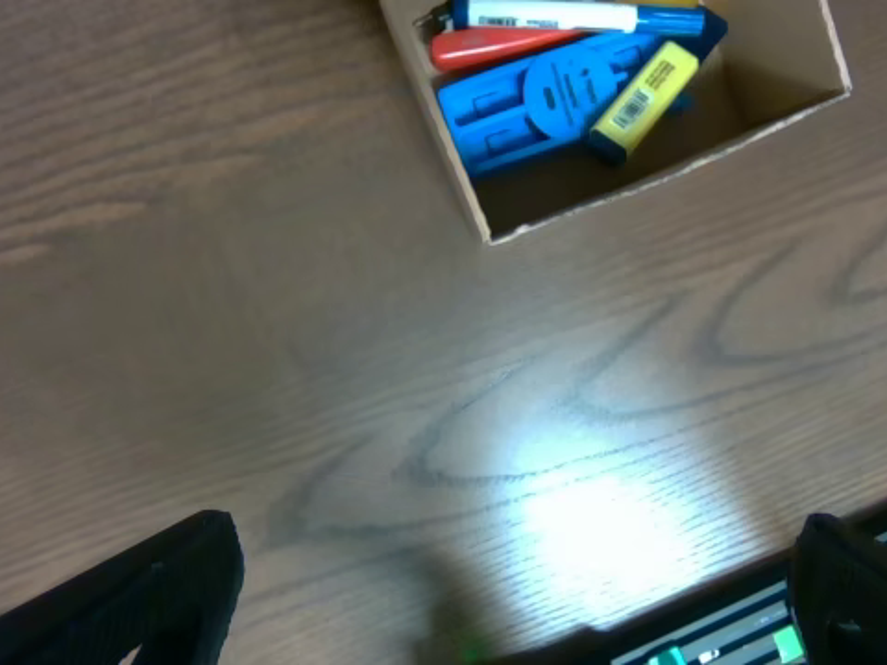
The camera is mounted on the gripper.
In the left-right direction, how far is the blue magnetic whiteboard duster at [520, 109] from the fingers?
Answer: Right by 0.5 centimetres
In gripper coordinates, how is the box at [771, 76] offset from the fingertips?
A. right by 14.7 centimetres; up by 5.4 centimetres; forward by 29.4 centimetres B. left by 14.7 centimetres; up by 5.4 centimetres; forward by 29.4 centimetres C. left by 14.7 centimetres; down by 5.4 centimetres; forward by 29.4 centimetres D. right by 14.7 centimetres; down by 5.4 centimetres; forward by 29.4 centimetres
Answer: A
How much reach is still needed along the approach axis to get level with the blue magnetic whiteboard duster at [520, 109]?
A. 29.2 centimetres B. 46.8 centimetres
Answer: A
wrist cam: the blue magnetic whiteboard duster at [520, 109] above or below the jaws' center line, how far
A. down by 3.6 centimetres B. up by 3.6 centimetres
Answer: B
